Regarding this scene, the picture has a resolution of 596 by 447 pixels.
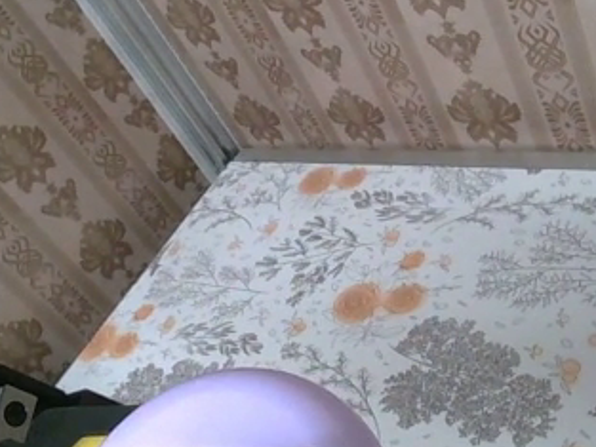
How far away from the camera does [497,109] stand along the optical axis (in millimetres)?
634

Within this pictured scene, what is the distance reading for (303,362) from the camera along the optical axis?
22.47 inches

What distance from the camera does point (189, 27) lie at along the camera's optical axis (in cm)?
77.6

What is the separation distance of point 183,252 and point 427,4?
0.343 metres

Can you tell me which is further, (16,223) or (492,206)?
(16,223)

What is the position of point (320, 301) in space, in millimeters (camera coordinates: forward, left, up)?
(609, -18, -64)

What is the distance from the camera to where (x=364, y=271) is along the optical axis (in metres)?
0.610

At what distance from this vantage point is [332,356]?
561mm

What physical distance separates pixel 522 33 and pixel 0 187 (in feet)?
1.639

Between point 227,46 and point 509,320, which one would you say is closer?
point 509,320

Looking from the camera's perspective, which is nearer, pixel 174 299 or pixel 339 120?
pixel 174 299

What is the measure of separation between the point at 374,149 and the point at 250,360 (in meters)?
0.265

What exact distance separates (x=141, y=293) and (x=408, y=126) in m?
0.310

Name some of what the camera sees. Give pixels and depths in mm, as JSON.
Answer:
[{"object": "open lid", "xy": [238, 440], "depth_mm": 100}]

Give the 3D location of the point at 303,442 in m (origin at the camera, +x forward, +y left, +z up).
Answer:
(0.099, -0.001, -0.029)

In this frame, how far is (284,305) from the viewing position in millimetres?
628

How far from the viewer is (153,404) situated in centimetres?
10.9

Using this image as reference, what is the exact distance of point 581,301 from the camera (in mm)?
489
